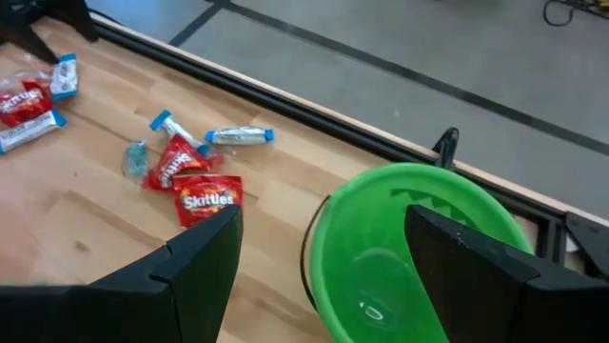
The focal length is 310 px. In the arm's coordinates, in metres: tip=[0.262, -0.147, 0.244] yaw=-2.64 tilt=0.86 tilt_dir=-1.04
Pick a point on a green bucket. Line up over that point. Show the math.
Green bucket: pixel (409, 176)
Spot straight below the gripper: (322, 280)
Gap right in the image ≈ 0.077 m
Gap up in the image ≈ 0.088 m
Image right, in the arm's axes = (cos(yaw), sin(yaw)) = (cos(-2.64), sin(-2.64)) = (-0.877, -0.481)
Image up, in the arm's axes = (-sin(yaw), cos(yaw)) = (0.481, -0.877)
Move = gap right × image right + gap up × image up = 0.077 × (-0.877, -0.481) + 0.088 × (0.481, -0.877) = (-0.025, -0.114) m
Goal = tip + move = (0.262, -0.147) + (-0.025, -0.114) = (0.237, -0.261) m
Distance to move = √((-0.025)² + (-0.114)²) = 0.117 m
Already lined up (within 0.02 m)? 0.117 ≥ 0.02, so no
